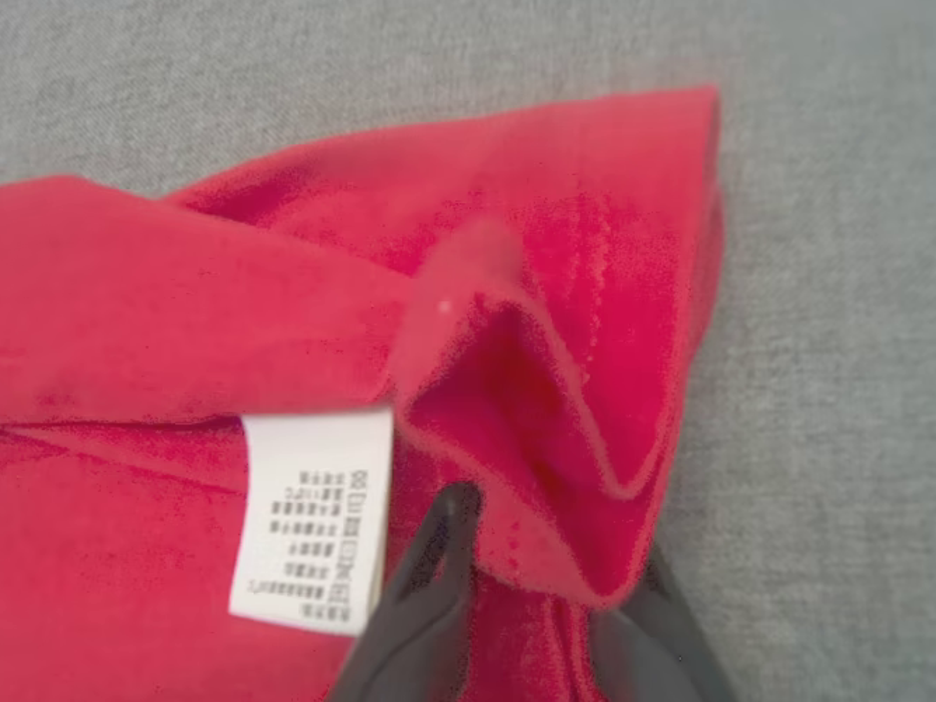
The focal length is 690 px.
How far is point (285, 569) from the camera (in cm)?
9.8
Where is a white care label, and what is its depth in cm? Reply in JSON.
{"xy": [313, 521], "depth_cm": 9.8}
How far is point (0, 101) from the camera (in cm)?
16.2
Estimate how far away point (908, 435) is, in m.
0.087
